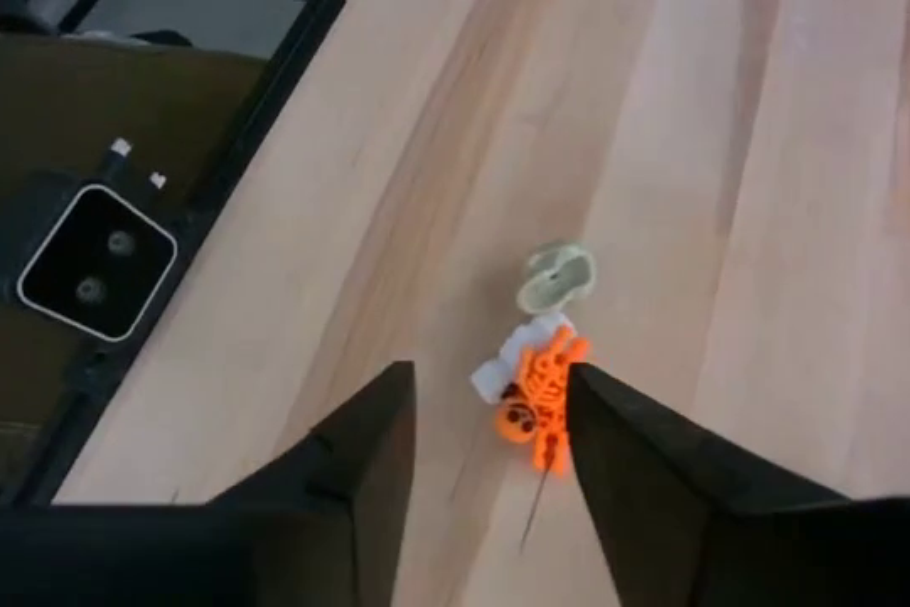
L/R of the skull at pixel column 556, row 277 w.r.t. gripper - right
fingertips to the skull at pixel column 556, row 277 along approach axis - 0.07 metres
